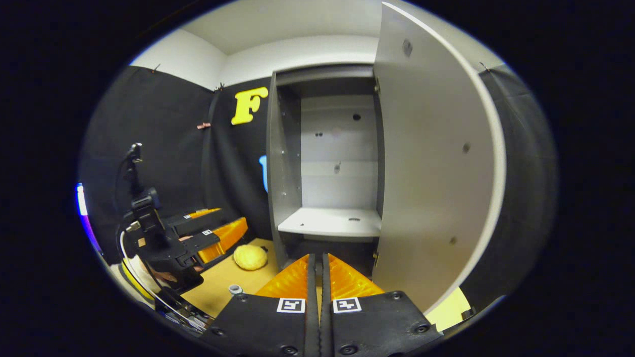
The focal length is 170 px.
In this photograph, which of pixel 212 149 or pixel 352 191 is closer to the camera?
pixel 352 191

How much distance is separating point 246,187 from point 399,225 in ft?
2.78

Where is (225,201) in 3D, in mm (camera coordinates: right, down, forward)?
(-603, 168, 935)

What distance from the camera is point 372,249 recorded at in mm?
575

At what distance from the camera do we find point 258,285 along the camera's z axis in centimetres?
48.4

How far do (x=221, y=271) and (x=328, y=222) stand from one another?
0.57m

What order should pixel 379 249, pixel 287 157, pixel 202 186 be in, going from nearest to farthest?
pixel 379 249, pixel 287 157, pixel 202 186

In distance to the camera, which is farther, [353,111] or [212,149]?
[212,149]

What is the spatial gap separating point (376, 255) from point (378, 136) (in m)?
0.49

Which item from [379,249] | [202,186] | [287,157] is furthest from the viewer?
[202,186]

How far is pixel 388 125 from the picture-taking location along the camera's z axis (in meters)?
0.35

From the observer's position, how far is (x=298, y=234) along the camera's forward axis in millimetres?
635

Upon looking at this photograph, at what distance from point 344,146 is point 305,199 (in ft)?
0.98

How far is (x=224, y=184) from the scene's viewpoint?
3.028ft

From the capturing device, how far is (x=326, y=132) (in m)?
0.67

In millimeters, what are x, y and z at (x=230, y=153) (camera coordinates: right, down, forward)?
(-547, -183, 911)

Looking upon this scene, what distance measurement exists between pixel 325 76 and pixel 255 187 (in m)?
0.74

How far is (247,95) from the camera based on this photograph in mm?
909

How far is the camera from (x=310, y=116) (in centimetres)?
68.5

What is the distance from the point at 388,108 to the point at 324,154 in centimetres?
37.3

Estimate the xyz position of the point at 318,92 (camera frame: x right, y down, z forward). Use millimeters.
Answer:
(5, -419, 605)

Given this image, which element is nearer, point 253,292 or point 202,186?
point 253,292

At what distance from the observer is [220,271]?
526mm
